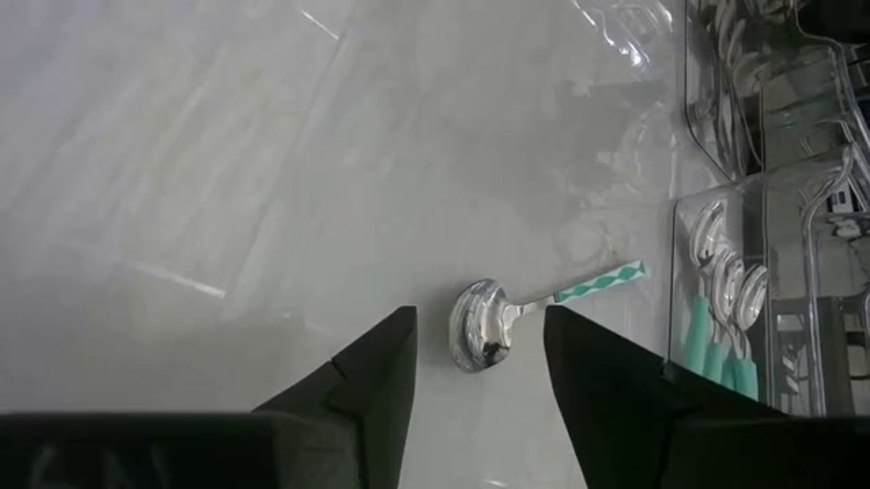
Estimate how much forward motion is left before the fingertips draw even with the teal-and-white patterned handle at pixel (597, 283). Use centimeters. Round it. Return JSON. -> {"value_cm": 13}
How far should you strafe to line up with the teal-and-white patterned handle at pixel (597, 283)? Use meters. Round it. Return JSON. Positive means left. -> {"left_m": -0.08}
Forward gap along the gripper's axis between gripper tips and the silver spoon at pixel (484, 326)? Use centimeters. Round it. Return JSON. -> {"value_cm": 6}
